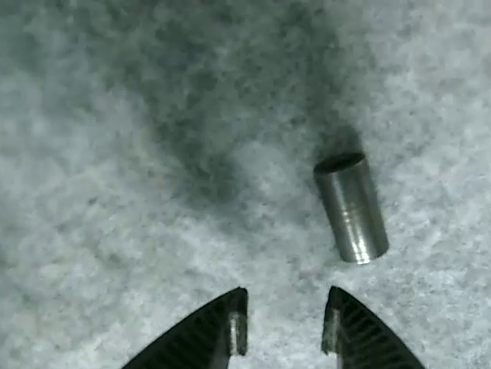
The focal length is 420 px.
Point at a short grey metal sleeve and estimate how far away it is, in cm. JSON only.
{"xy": [351, 209], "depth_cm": 13.5}
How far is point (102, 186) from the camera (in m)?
0.130
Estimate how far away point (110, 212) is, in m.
0.132
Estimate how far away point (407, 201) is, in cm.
15.2
